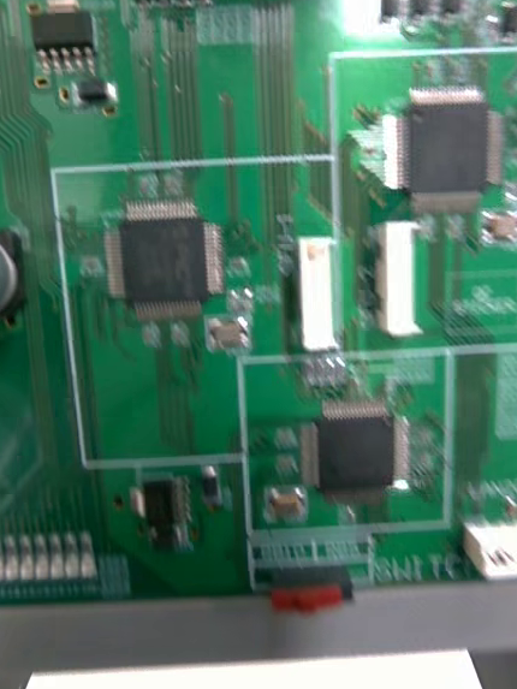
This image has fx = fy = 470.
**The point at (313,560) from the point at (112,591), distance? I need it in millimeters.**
27

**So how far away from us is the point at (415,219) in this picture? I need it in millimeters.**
56

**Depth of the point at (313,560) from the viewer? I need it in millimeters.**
63

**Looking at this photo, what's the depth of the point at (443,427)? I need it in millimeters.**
60

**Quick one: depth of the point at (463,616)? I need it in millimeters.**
65

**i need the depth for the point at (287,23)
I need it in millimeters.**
53

